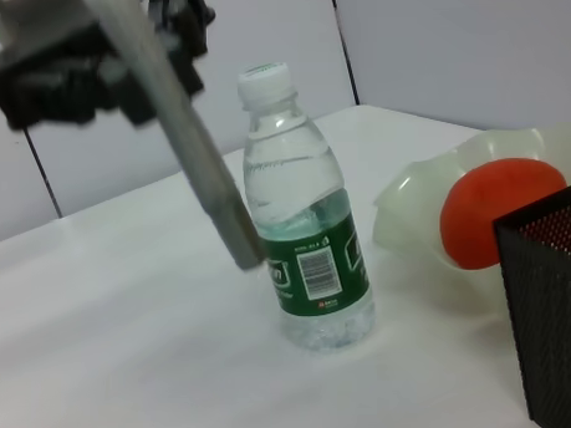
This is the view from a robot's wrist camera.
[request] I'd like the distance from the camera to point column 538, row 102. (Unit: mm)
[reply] About 694mm
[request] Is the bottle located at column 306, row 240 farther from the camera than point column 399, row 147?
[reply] No
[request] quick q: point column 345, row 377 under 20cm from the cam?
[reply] No
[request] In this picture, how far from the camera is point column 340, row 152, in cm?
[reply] About 83.0cm
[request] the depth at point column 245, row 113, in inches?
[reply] About 37.2in
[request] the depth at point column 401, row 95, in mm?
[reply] About 893mm
